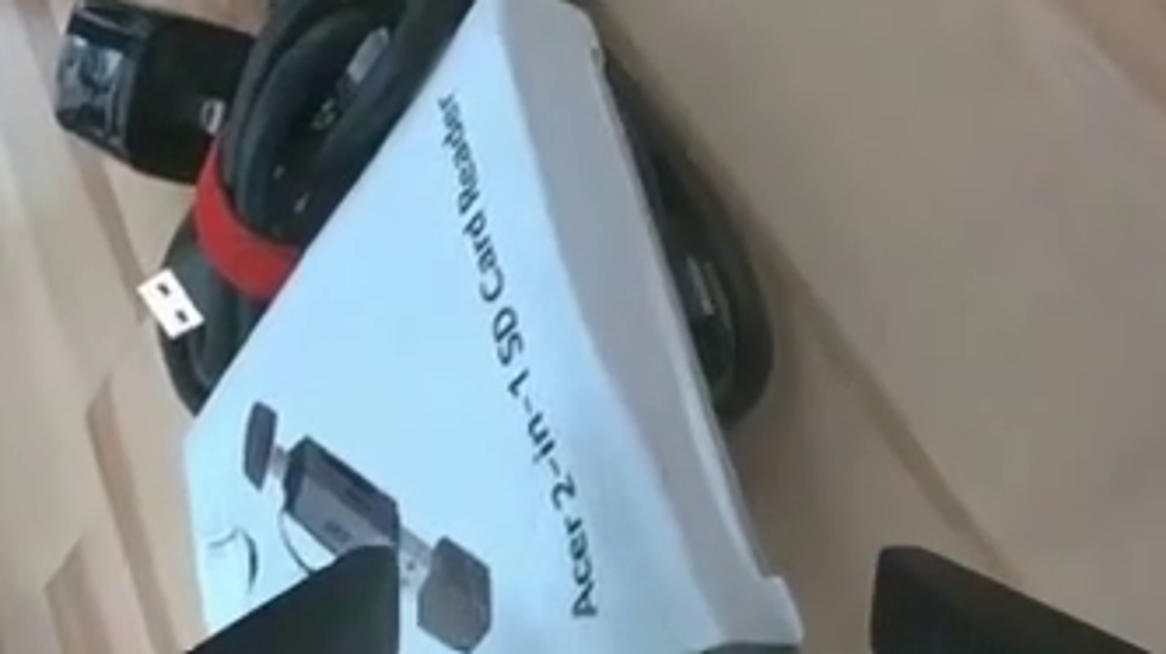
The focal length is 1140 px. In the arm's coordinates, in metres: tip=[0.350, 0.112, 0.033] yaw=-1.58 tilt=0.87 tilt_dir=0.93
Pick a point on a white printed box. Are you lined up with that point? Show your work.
White printed box: pixel (456, 456)
Where the gripper would land if lowered straight down: (644, 587)
Offset right in the picture ≈ -0.026 m
Offset up in the picture ≈ 0.014 m
Picture right, in the arm's axes = (cos(yaw), sin(yaw)) = (cos(-1.58), sin(-1.58)) = (-0.009, -1.000)
Picture up, in the arm's axes = (-sin(yaw), cos(yaw)) = (1.000, -0.009)
Move = offset right * picture right + offset up * picture up = -0.026 * (-0.009, -1.000) + 0.014 * (1.000, -0.009) = (0.014, 0.026) m
Goal = tip + move = (0.350, 0.112) + (0.014, 0.026) = (0.364, 0.138) m
Length of the move = sqrt(0.014^2 + 0.026^2) = 0.030 m
Lined up (within 0.02 m)? 0.030 >= 0.02, so no
